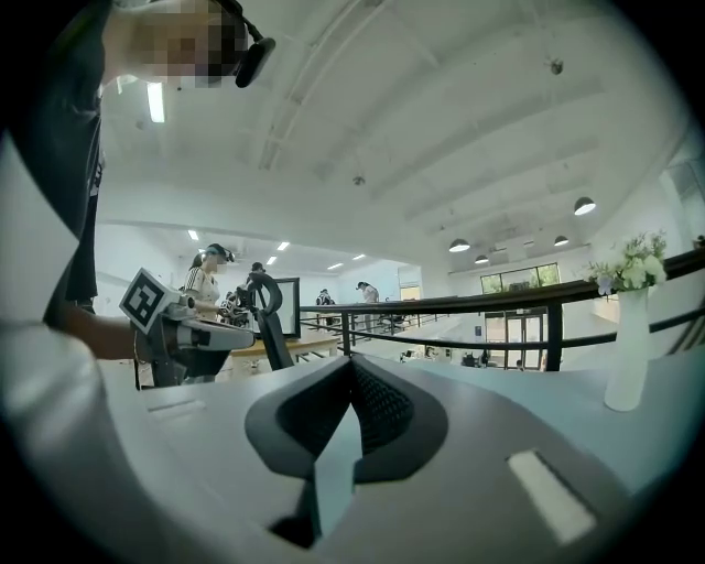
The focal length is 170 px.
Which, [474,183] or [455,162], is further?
[474,183]

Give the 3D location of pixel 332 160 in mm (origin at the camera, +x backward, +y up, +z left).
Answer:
(-2644, 2145, 390)

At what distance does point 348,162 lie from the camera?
8.996 feet

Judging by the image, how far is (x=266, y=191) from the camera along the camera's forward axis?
2.642 metres

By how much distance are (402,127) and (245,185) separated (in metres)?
2.783

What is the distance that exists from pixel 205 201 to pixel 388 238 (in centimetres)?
431.0

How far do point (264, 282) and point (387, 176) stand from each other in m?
3.559

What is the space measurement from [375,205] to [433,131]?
226.1 centimetres

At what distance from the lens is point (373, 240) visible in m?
4.441

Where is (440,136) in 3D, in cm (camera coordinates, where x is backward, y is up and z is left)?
(-212.9, 241.7, -145.7)

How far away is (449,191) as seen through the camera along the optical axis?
11.443ft

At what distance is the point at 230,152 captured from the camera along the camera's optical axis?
1.939 meters

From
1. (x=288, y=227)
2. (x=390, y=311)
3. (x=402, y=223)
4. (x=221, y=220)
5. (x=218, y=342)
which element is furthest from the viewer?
(x=402, y=223)

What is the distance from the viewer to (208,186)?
6.622 feet

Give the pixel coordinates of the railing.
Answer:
[462,313]

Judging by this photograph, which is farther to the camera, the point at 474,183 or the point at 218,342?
the point at 474,183

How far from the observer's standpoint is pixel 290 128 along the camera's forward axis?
1778 millimetres

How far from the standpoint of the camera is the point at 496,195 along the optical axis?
320.3cm
